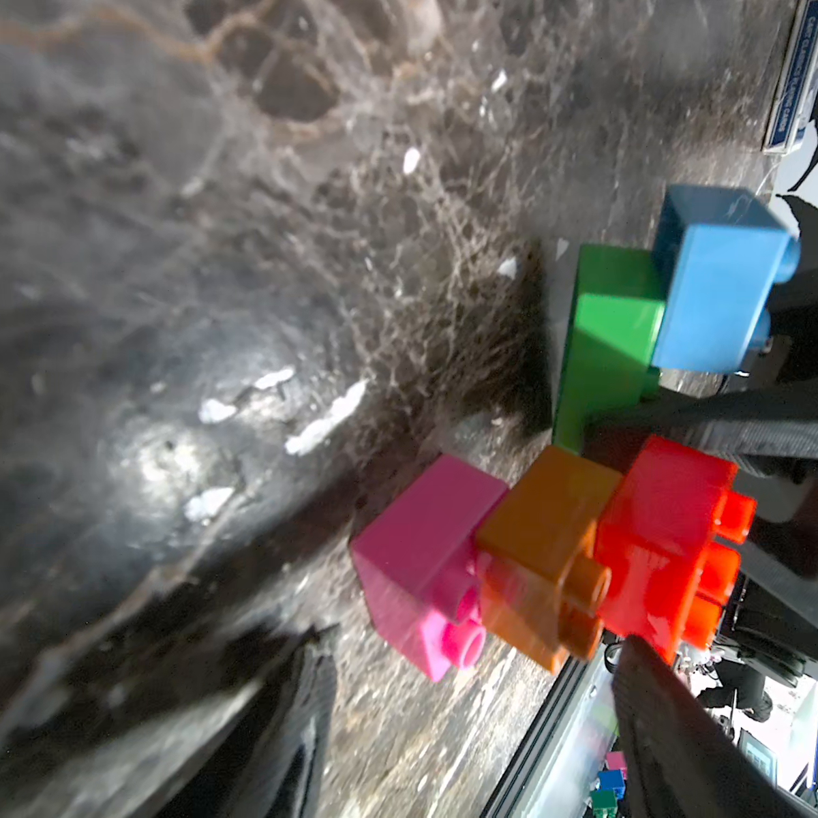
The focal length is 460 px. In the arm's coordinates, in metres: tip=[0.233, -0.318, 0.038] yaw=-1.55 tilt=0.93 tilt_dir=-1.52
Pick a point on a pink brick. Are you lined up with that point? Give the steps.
Pink brick: pixel (425, 559)
Going straight down, the gripper lands at: (459, 652)
Error right in the image ≈ -0.002 m
Error up in the image ≈ 0.020 m
Image right, in the arm's axes = (cos(yaw), sin(yaw)) = (cos(-1.55), sin(-1.55)) = (0.021, -1.000)
Image up, in the arm's axes = (-sin(yaw), cos(yaw)) = (1.000, 0.021)
Move = error right · image right + error up · image up = -0.002 · (0.021, -1.000) + 0.020 · (1.000, 0.021) = (0.020, 0.002) m
Goal = tip + move = (0.233, -0.318) + (0.020, 0.002) = (0.253, -0.316) m
Distance to move = √(0.020² + 0.002²) = 0.02010 m
Lined up (within 0.02 m)? 0.02010 ≥ 0.02, so no
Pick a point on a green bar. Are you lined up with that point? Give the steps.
Green bar: pixel (607, 340)
Going straight down, the gripper lands at: (459, 652)
Error right in the image ≈ 0.052 m
Error up in the image ≈ 0.051 m
Image right, in the arm's axes = (cos(yaw), sin(yaw)) = (cos(-1.55), sin(-1.55)) = (0.021, -1.000)
Image up, in the arm's axes = (-sin(yaw), cos(yaw)) = (1.000, 0.021)
Move = error right · image right + error up · image up = 0.052 · (0.021, -1.000) + 0.051 · (1.000, 0.021) = (0.052, -0.051) m
Goal = tip + move = (0.233, -0.318) + (0.052, -0.051) = (0.285, -0.369) m
Distance to move = √(0.052² + (-0.051)²) = 0.073 m
Lined up (within 0.02 m)? 0.073 ≥ 0.02, so no
